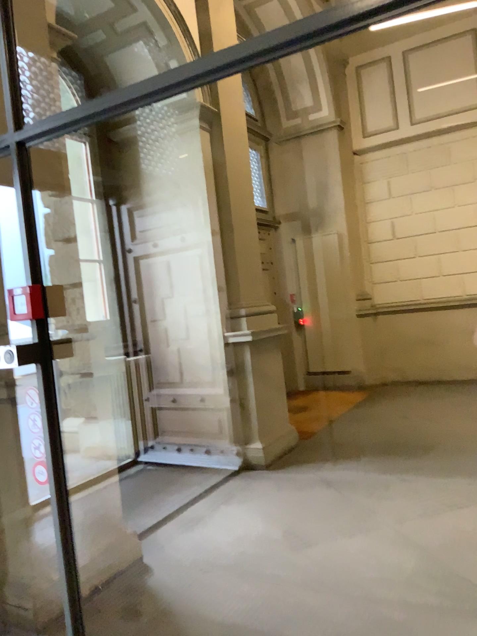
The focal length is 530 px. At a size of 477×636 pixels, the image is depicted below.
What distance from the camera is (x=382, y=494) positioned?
406 cm

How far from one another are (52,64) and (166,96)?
6.97 ft

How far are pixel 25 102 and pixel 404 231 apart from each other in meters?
1.68

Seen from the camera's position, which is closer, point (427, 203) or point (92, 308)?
point (427, 203)

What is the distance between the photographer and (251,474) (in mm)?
4809

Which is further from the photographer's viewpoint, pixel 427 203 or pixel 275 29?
pixel 275 29

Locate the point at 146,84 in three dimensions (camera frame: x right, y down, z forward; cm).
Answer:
(-32, -80, 182)

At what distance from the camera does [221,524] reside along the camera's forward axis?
3.85 m

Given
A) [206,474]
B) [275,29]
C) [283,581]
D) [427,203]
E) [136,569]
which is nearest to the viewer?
[427,203]

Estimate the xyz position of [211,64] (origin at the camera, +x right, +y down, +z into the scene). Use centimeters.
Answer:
(-9, -80, 167)

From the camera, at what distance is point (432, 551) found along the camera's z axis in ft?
10.3

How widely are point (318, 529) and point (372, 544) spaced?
0.42 meters

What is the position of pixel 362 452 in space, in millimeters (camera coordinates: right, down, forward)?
(1161, 1281, 4984)

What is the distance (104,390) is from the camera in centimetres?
333

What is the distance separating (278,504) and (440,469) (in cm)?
143

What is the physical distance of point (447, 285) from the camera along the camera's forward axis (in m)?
1.43

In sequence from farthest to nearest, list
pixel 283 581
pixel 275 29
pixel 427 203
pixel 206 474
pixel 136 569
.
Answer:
pixel 206 474 > pixel 136 569 > pixel 283 581 > pixel 275 29 > pixel 427 203

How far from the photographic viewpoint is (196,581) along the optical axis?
10.1 ft

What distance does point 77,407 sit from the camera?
314 cm

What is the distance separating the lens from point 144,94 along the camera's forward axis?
71.2 inches

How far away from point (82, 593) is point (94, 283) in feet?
6.04

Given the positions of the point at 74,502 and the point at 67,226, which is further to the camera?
the point at 67,226

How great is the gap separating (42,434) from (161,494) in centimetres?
257
